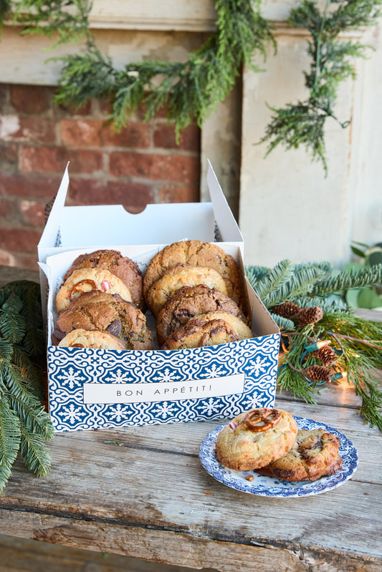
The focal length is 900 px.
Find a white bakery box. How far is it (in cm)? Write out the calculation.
Position in the image: (150, 370)
Opposite edges: (66, 168), (191, 419)
Apparent span = sqrt((191 - 66)**2 + (419 - 168)**2) = 280 px
Physical span ~ 27.7 cm
Distance from the camera = focal length * physical span / apparent span = 900 * 27.7 / 280 = 89.0 cm
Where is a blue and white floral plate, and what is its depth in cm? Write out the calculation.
Position in the image: (274, 482)
Opposite edges: (206, 469), (355, 467)
Apparent span = sqrt((355 - 206)**2 + (469 - 467)**2) = 149 px
Physical span ~ 13.5 cm
Distance from the camera = focal length * physical span / apparent span = 900 * 13.5 / 149 = 81.5 cm
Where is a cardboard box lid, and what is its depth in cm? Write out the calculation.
Position in the image: (137, 224)
Opposite edges: (44, 230), (233, 217)
Apparent span = sqrt((233 - 44)**2 + (230 - 217)**2) = 189 px
Physical span ~ 25.3 cm
Distance from the camera = focal length * physical span / apparent span = 900 * 25.3 / 189 = 120.5 cm
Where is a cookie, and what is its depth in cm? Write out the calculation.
Position in the image: (197, 260)
Opposite edges: (153, 257), (240, 274)
Apparent span = sqrt((240 - 153)**2 + (274 - 257)**2) = 89 px
Physical span ~ 10.1 cm
Distance from the camera = focal length * physical span / apparent span = 900 * 10.1 / 89 = 102.1 cm
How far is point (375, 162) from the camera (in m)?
1.612
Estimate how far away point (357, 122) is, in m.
1.566
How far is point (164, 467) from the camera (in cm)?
84.8
